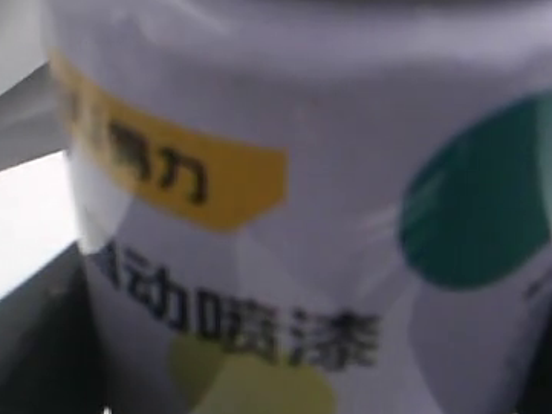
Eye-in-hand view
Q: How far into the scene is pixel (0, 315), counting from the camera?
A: 9.6 cm
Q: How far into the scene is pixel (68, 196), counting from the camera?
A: 46.0 cm
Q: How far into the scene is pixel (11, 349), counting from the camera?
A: 8.9 cm
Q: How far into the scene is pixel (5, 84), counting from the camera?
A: 72.9 cm
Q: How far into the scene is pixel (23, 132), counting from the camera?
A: 78.1 cm
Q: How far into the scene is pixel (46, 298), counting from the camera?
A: 9.9 cm
